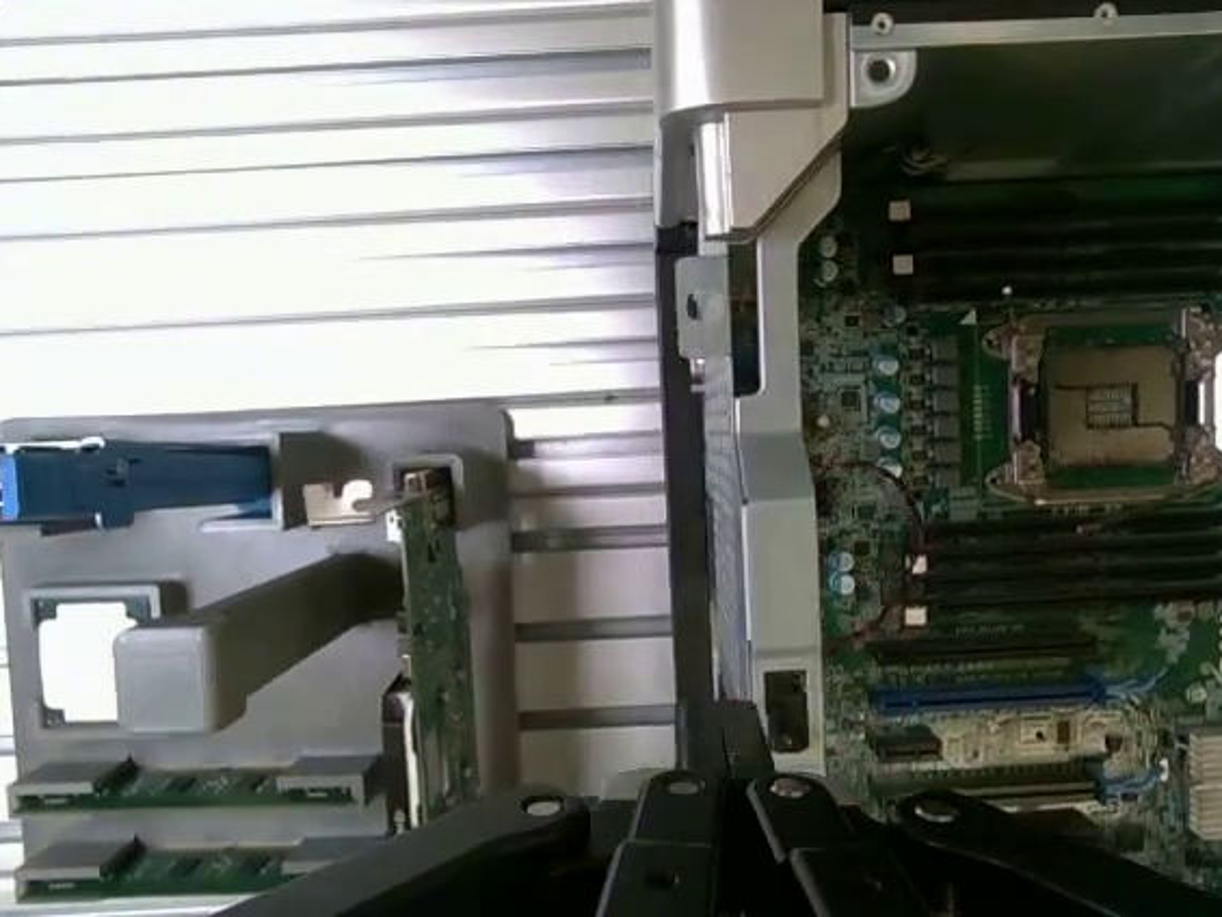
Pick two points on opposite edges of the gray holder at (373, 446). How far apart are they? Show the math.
Real size ≈ 21.6 cm
Opposite edges: (7, 610), (509, 594)
Size in pixels = √((509 - 7)² + (610 - 594)²) = 502 px
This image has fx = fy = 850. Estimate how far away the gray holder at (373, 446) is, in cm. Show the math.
Distance from the camera = focal length × real size / size in pixels = 850 × 21.6 / 502 = 36.6 cm
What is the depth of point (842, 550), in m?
0.346
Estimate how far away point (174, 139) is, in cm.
35.6
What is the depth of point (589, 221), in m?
0.357
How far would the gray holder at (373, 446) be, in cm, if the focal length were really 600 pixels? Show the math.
Distance from the camera = focal length × real size / size in pixels = 600 × 21.6 / 502 = 25.8 cm
